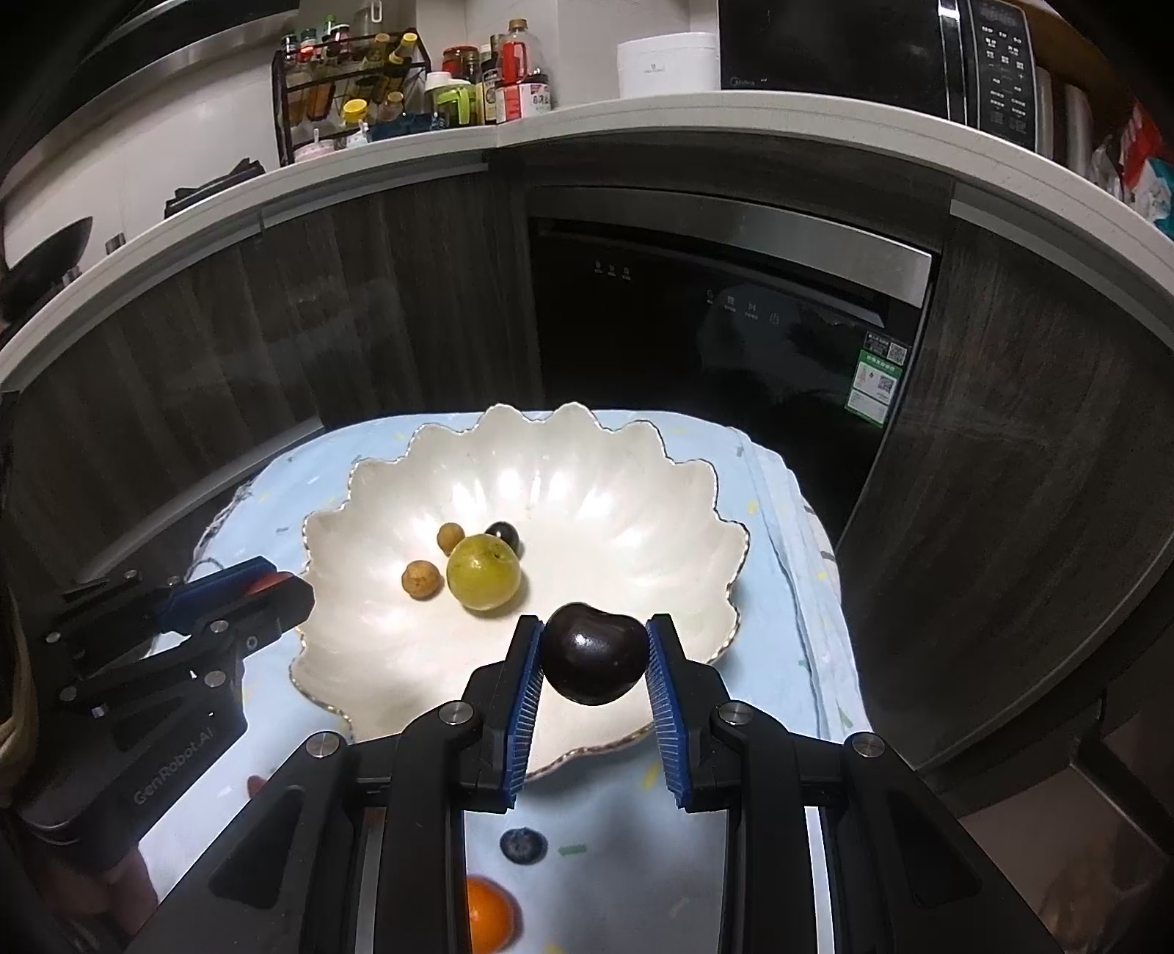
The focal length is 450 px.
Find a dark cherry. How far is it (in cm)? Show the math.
Position in the image: (593, 654)
Opposite edges: (540, 641), (644, 671)
Apparent span = √((644 − 540)² + (671 − 641)²) = 108 px
Physical span ≈ 2.7 cm
Distance from the camera = focal length × physical span / apparent span = 450 × 2.7 / 108 = 11.2 cm
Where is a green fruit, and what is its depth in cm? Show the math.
Position in the image: (483, 571)
Opposite edges: (456, 546), (508, 599)
Apparent span = √((508 − 456)² + (599 − 546)²) = 74 px
Physical span ≈ 4.6 cm
Distance from the camera = focal length × physical span / apparent span = 450 × 4.6 / 74 = 28.0 cm
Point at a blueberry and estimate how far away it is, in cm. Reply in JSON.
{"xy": [523, 846], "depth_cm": 17.5}
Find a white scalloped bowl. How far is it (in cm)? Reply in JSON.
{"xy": [621, 528], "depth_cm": 32.6}
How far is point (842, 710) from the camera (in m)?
0.221
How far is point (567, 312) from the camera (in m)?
0.661
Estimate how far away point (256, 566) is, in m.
0.148
